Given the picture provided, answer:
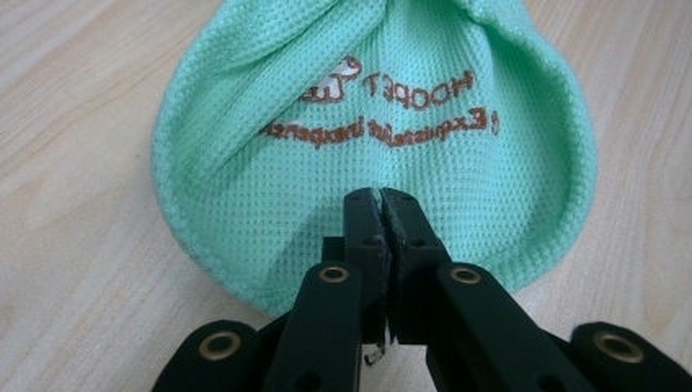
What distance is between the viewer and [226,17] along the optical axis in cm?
9.5

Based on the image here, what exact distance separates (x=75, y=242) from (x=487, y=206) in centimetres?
12.0

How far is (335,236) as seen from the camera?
0.094 m

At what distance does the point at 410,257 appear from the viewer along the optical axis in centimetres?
7.1

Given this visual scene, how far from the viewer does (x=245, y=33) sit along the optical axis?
0.099 m

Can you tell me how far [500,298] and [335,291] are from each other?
2.9 cm

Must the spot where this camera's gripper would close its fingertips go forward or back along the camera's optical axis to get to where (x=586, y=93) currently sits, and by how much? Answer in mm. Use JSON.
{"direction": "forward", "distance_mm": 30}

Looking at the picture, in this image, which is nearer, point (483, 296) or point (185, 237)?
point (483, 296)

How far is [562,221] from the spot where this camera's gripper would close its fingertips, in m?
0.062

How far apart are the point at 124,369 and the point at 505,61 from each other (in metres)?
0.146

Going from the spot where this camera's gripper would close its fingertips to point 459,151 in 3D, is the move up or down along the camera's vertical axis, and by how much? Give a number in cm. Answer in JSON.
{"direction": "up", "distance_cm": 1.9}

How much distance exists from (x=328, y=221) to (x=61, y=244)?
79mm

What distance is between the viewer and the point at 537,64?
0.356ft

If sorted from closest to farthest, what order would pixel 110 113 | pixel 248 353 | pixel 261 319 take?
pixel 248 353
pixel 261 319
pixel 110 113

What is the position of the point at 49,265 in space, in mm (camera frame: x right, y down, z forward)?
(-84, 20, 100)

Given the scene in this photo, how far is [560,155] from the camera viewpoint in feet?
0.350

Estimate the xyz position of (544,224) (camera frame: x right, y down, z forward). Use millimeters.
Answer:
(61, 9, 108)

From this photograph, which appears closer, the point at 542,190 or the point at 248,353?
the point at 248,353

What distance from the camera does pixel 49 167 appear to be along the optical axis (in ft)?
0.357

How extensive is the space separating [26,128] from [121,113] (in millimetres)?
28

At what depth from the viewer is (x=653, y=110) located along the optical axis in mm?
143

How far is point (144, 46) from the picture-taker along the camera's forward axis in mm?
126

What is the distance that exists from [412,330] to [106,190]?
9.9cm

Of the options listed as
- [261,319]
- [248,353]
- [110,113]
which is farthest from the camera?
[110,113]

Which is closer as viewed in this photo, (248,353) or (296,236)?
(248,353)

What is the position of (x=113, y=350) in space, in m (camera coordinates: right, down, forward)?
(-0.063, 0.042, 0.095)

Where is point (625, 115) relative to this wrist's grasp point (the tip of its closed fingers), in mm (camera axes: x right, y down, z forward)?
(102, -39, 28)
